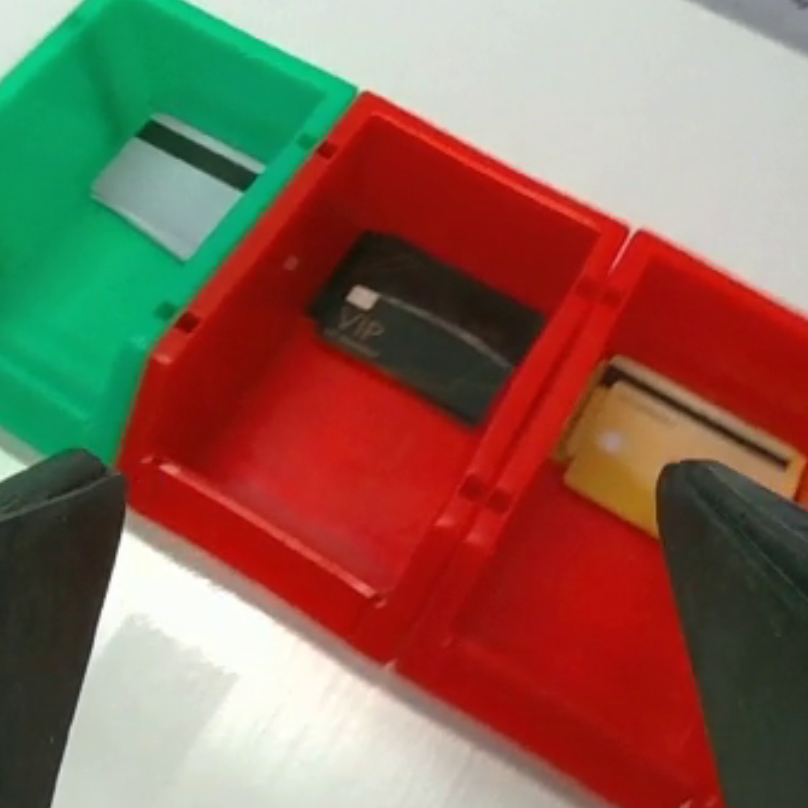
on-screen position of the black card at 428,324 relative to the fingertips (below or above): Above
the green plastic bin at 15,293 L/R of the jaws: Left
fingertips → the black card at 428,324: 0.264 m
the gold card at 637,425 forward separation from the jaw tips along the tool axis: 0.149 m
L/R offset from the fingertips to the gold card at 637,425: Right: 0.098 m
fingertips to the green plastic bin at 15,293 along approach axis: 0.202 m
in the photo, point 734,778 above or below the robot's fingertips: Below
